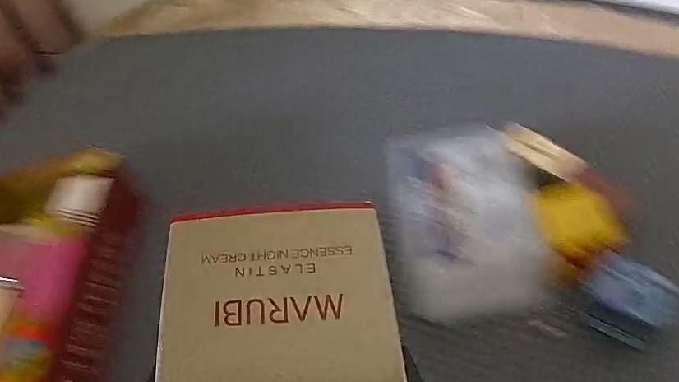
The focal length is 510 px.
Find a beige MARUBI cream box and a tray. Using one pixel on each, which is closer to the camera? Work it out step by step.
Beige MARUBI cream box: at (281, 311), depth ≈ 9.4 cm
Tray: at (92, 311), depth ≈ 27.9 cm
Compare the depths: 9.4 < 27.9
Answer: beige MARUBI cream box
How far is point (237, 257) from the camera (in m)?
0.101
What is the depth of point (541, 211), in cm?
19.9
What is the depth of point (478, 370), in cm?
19.9
